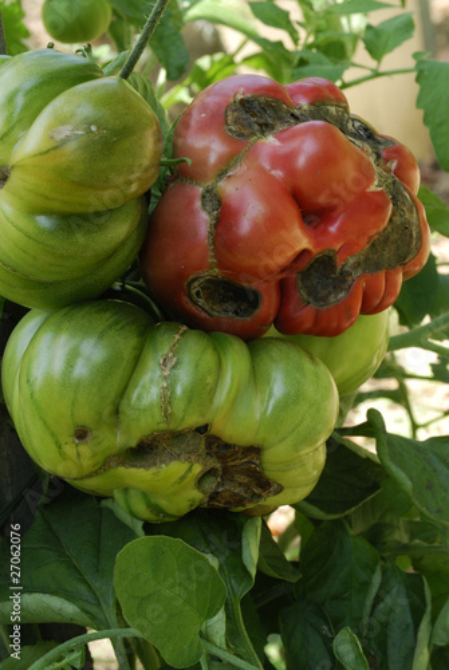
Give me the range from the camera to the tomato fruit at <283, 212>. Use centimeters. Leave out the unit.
40.0
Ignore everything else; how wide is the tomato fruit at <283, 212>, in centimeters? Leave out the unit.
9.6
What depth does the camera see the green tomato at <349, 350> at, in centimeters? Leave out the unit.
45.0
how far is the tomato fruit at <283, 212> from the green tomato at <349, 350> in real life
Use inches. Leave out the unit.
2.9
